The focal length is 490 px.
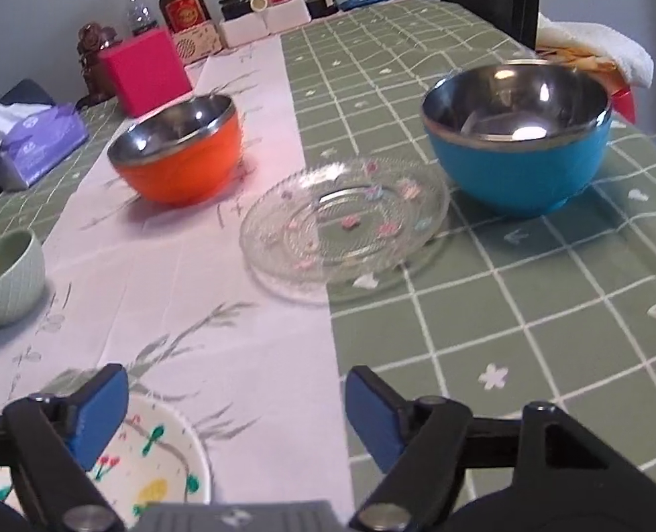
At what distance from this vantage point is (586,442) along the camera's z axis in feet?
0.251

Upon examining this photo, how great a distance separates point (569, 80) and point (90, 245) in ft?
1.438

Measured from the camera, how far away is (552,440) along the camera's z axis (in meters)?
0.083

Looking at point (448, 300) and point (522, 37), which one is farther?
point (522, 37)

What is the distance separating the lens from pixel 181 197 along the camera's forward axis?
435 millimetres

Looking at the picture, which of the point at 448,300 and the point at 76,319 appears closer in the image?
the point at 448,300

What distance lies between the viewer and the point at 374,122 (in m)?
0.484

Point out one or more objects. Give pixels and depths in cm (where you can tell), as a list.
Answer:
- orange steel-lined bowl (179, 159): 39.6 cm
- clear glass plate (343, 222)
- white painted plate (155, 463): 21.9 cm
- green checked cloth (547, 313): 24.7 cm
- blue steel-lined bowl (517, 135)

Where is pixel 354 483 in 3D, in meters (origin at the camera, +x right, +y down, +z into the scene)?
(0.014, 0.094, 0.204)

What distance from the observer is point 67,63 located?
1.047 meters

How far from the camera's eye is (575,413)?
0.199m

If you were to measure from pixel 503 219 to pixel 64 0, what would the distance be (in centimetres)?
113.7

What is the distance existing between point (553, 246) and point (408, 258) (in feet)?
0.303

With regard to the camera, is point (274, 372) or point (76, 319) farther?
point (76, 319)

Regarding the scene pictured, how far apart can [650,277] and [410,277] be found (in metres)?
0.147

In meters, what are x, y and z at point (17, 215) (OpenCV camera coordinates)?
(-0.415, -0.068, 0.583)

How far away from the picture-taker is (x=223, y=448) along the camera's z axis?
234 millimetres

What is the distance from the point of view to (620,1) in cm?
106.8
